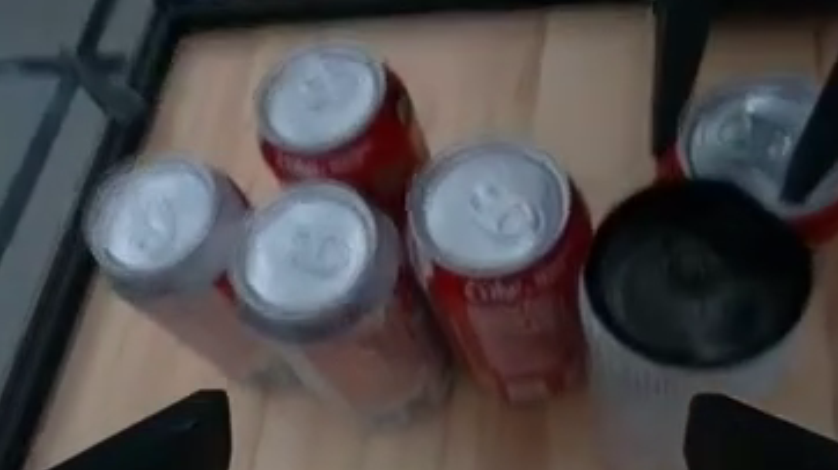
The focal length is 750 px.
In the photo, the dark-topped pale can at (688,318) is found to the right of the gripper.
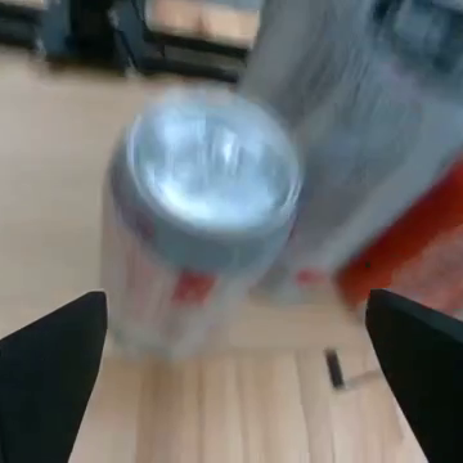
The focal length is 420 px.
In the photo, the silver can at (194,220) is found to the left of the gripper.
